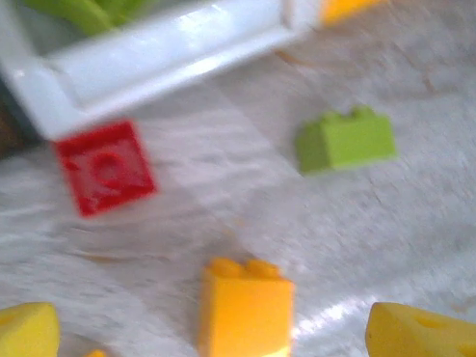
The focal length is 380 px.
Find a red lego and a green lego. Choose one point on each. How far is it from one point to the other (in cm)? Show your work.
Red lego: at (104, 164), depth ≈ 14.9 cm
Green lego: at (335, 142), depth ≈ 15.7 cm
Gap in the image plane ≈ 9.4 cm
Depth gap = 15.7 − 14.9 = 0.8 cm
Total distance = √(gap in the image plane² + depth gap²) = √(9.4² + 0.8²) = 9.4 cm
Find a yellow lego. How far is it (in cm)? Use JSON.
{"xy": [246, 302], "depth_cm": 14.4}
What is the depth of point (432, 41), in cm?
20.5
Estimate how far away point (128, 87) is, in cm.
14.0
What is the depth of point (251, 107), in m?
0.184
